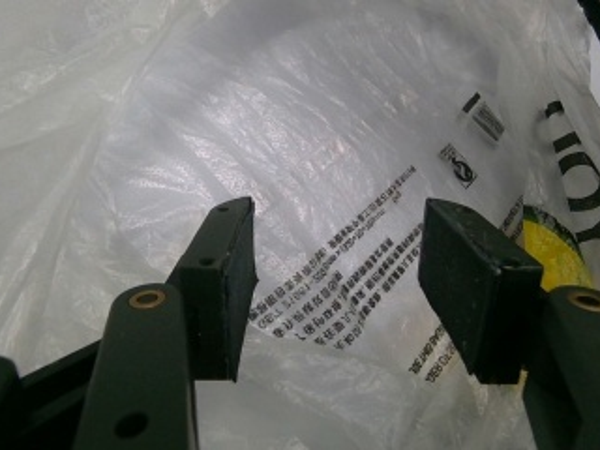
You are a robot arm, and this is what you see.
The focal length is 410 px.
Question: Quick check: how far is the bag at pixel (295, 141) from the point at (194, 276)? Answer in mm. Number only.
Answer: 101

Question: Find out if the bag at pixel (295, 141) is farther than 72 millimeters from the camera
Write 1 for yes and 0 for no.
Answer: 1

Question: Give me the depth of the point at (317, 70). Answer in mm. Number only.
Answer: 184

Question: I want to know how far the point at (317, 70) is from the point at (180, 203). Answer in mm. Number only.
Answer: 94

Question: Taking 220 millimeters as the threshold, is the point at (180, 203) beyond it from the camera? Write 1 for yes and 0 for no.
Answer: 0

Question: How long would a straight line from the point at (143, 119) to the point at (336, 355) be? Answer in mm. Number only.
Answer: 102

Question: Am I right that the point at (336, 355) is closer to the camera than the point at (250, 113), or not? Write 1 for yes and 0 for no.
Answer: 1

